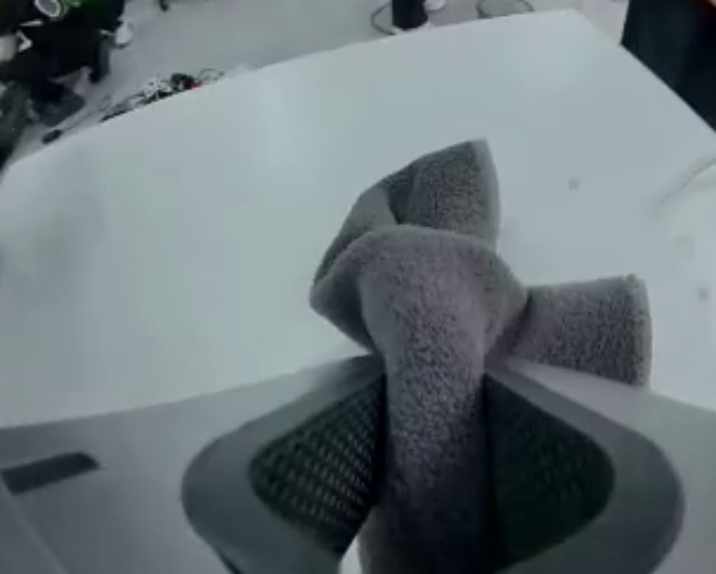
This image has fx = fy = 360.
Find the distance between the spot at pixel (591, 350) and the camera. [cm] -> 10.5 cm
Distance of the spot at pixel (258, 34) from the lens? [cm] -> 171.8 cm
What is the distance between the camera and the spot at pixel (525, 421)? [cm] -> 8.0 cm
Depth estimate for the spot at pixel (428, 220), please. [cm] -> 11.7 cm
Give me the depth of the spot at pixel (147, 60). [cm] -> 184.1 cm
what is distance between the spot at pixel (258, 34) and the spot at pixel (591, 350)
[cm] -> 225.5 cm
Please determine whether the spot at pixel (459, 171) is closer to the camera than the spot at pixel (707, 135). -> yes
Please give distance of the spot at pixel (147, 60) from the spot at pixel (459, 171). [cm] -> 255.6 cm
